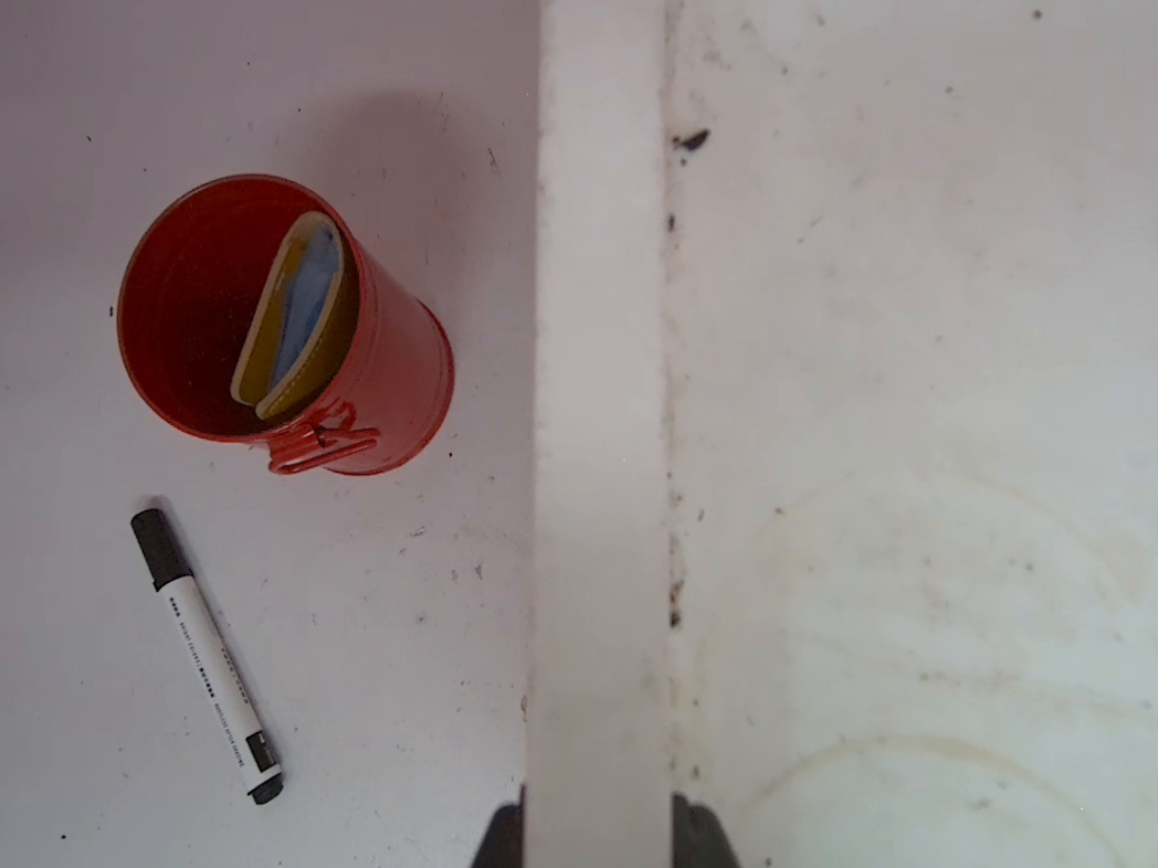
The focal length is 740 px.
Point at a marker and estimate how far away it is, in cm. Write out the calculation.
Location: (153, 531)
Opposite edges: (143, 510), (272, 798)
Size in pixels = sqrt((272 - 143)**2 + (798 - 510)**2) = 316 px
Real size ~ 14.7 cm
Distance from the camera = focal length * real size / size in pixels = 740 * 14.7 / 316 = 34.4 cm
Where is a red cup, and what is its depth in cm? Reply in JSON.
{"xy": [204, 255], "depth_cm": 29.1}
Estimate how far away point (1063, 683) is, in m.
0.115
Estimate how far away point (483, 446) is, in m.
0.366
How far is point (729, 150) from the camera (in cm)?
12.8
